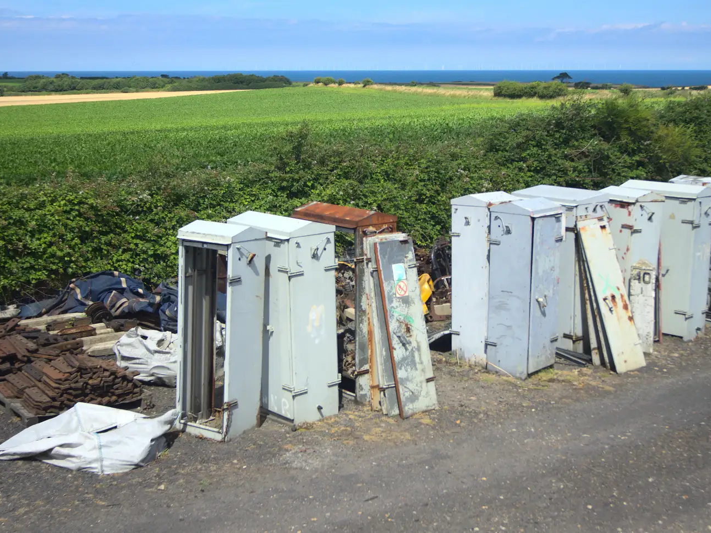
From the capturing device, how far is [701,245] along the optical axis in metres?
8.36

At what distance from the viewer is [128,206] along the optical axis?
404 inches

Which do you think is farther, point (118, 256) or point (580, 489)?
point (118, 256)

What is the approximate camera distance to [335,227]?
6.29 m

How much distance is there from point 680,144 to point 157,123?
23.6 metres

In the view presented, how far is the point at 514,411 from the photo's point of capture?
245 inches

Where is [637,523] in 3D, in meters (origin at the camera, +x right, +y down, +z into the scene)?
(1.89, 1.73, 4.36)

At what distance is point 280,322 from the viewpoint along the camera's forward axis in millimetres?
5820

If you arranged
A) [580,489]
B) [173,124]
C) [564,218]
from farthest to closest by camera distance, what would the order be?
1. [173,124]
2. [564,218]
3. [580,489]

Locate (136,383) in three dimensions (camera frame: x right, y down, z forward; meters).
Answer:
(-2.15, 1.15, 6.62)

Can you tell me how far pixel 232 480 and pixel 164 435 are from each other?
820 millimetres

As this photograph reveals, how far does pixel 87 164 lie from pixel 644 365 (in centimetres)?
1456

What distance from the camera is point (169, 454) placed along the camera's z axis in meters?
5.40

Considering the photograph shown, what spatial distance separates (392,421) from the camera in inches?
237

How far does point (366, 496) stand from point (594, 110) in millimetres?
13645

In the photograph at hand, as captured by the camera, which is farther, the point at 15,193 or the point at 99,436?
the point at 15,193

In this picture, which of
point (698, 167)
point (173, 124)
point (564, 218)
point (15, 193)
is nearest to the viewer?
point (564, 218)

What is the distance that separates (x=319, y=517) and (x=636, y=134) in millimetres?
13366

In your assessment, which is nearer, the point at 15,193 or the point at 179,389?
the point at 179,389

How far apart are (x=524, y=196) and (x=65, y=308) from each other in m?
6.06

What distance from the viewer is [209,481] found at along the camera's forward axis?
494 centimetres

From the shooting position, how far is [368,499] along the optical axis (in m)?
4.69

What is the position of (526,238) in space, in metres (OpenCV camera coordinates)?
(1.79, -0.30, 6.86)
